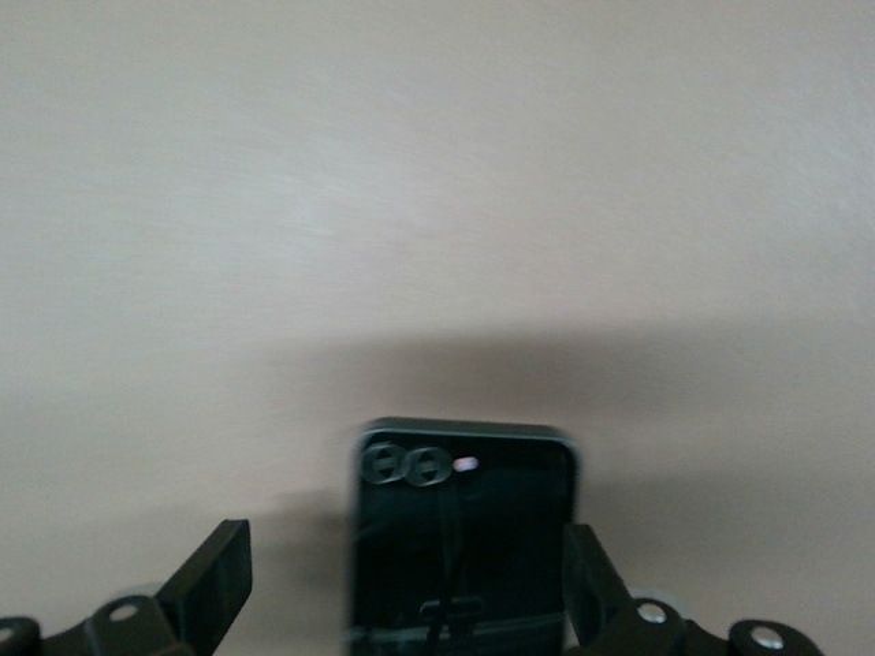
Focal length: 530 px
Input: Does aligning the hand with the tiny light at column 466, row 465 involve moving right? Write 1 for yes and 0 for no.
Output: 1
